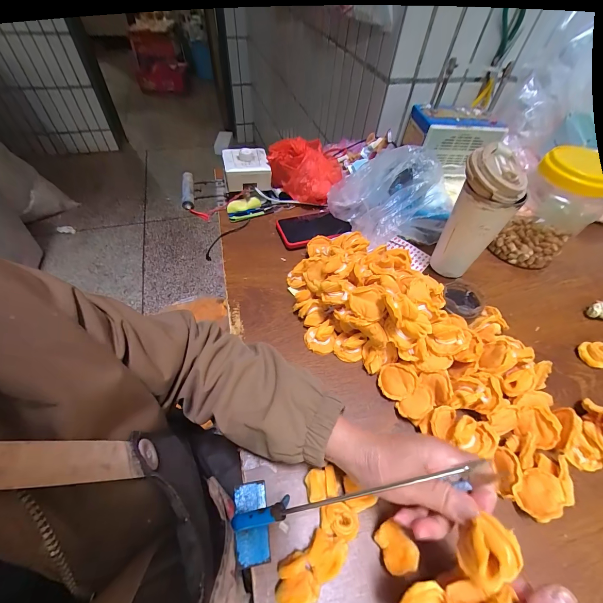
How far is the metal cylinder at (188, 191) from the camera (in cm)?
61.4
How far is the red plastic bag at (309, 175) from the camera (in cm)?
60.8
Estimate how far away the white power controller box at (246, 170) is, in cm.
59.1
